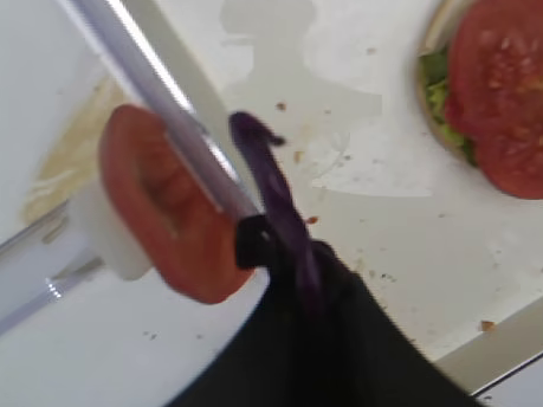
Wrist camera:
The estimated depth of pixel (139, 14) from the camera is 9.6 in.
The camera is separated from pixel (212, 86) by 9.9 in.
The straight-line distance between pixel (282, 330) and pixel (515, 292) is 8.8 in.
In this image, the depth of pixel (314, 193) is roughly 10.5 in.
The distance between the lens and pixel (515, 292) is 11.1 in.
